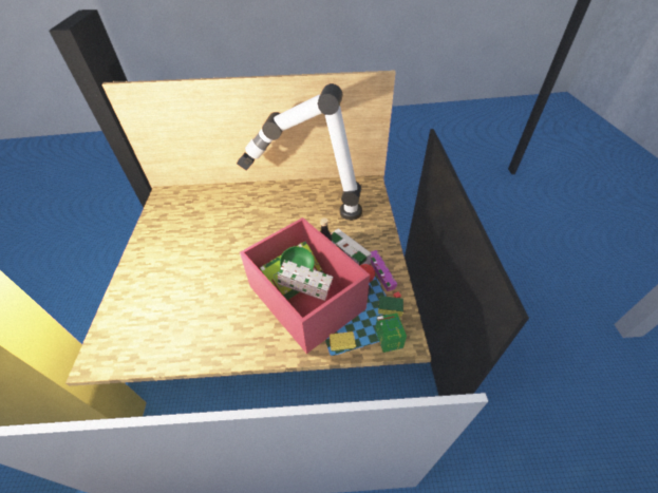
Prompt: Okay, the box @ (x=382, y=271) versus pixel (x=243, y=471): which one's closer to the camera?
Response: pixel (x=243, y=471)

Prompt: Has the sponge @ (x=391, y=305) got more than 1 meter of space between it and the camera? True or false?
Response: true

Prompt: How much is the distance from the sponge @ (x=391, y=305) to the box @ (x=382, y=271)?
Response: roughly 0.17 meters

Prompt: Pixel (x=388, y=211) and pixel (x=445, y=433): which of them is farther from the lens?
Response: pixel (x=388, y=211)

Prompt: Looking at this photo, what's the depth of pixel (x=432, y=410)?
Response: roughly 0.88 meters

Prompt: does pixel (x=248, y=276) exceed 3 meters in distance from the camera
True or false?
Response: false

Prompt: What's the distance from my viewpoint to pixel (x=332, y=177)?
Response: roughly 2.03 meters

